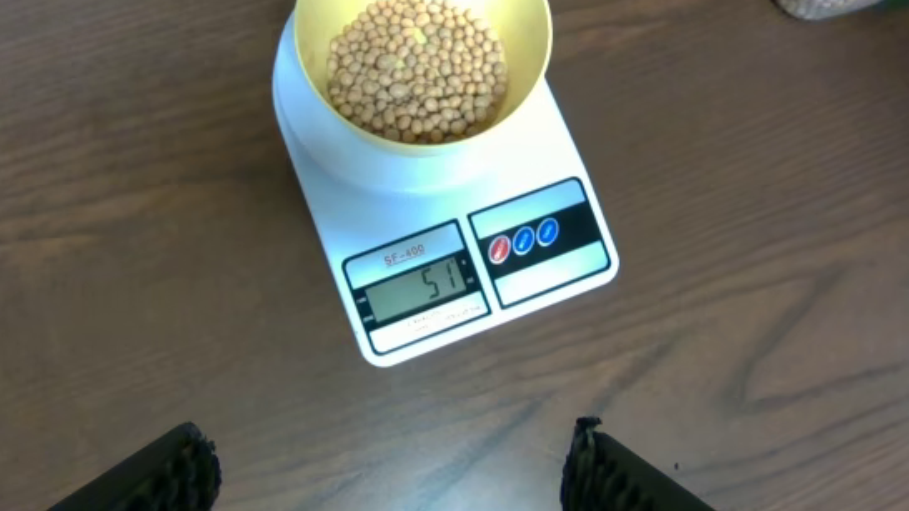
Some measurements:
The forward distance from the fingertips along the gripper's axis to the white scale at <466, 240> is 8.0 inches.
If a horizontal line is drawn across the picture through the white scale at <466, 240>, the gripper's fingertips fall below it.
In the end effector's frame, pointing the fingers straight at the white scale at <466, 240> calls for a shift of 1.5 inches to the right and 1.7 inches down.
